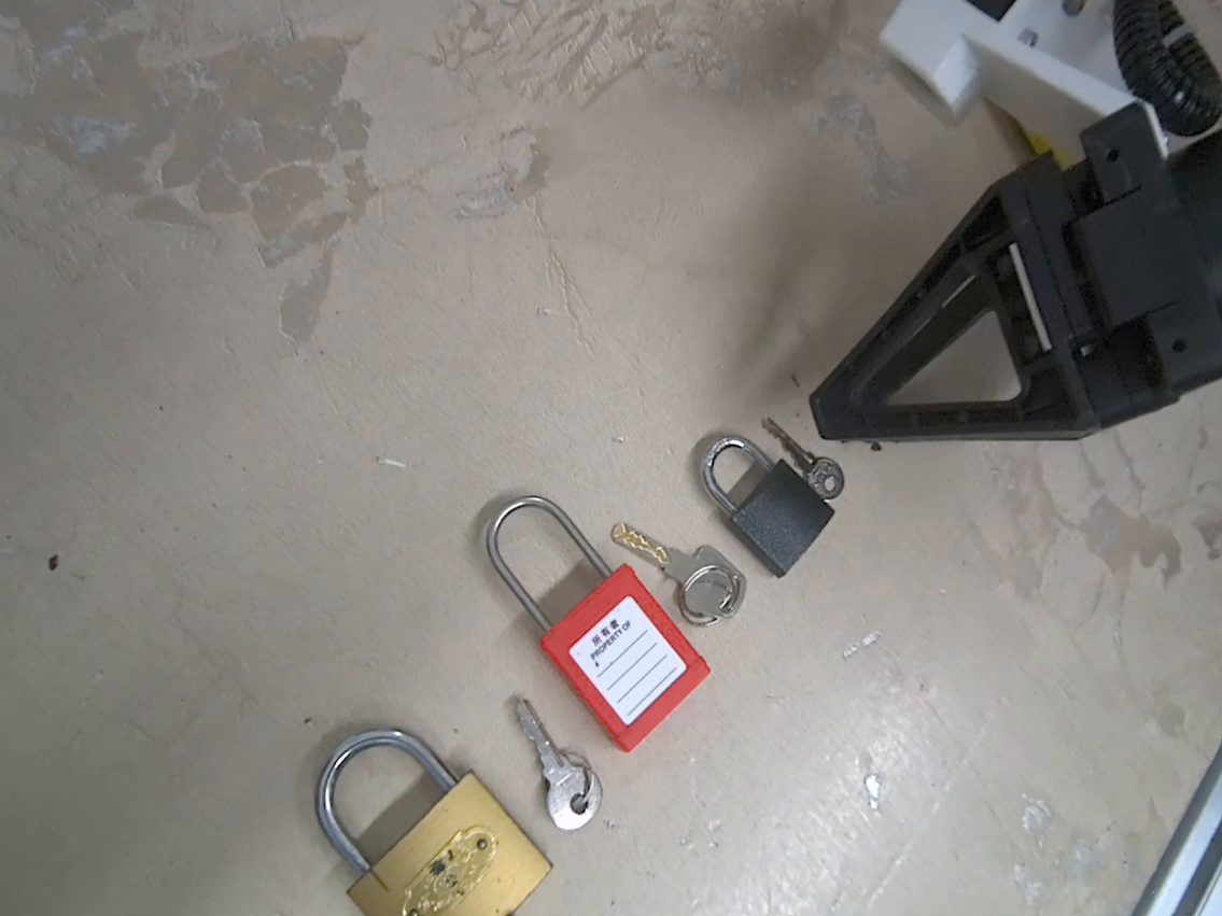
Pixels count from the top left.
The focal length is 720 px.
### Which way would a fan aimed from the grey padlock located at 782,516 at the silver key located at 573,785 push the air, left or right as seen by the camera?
Left.

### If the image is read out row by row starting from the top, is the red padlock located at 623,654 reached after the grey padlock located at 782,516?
Yes.

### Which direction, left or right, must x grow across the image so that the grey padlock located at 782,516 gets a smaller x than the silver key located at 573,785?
Left.

